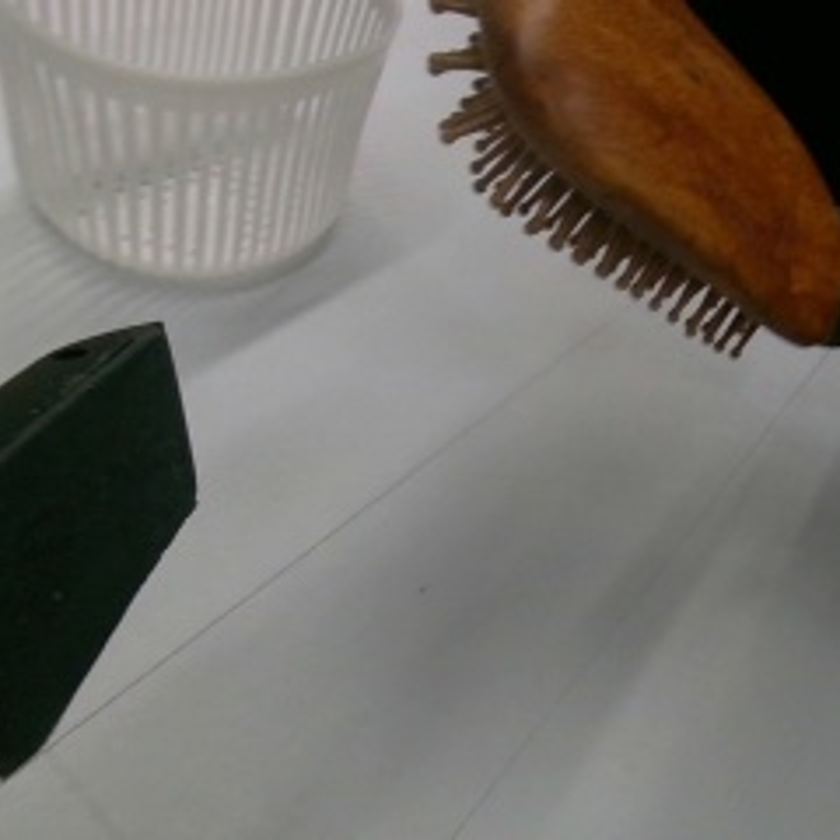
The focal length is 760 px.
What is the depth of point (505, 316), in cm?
34.7
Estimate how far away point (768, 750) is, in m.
0.270
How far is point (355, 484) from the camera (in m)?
0.268
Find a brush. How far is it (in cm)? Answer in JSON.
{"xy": [691, 225], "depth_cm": 17.1}
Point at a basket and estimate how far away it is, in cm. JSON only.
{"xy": [187, 103], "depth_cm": 22.1}
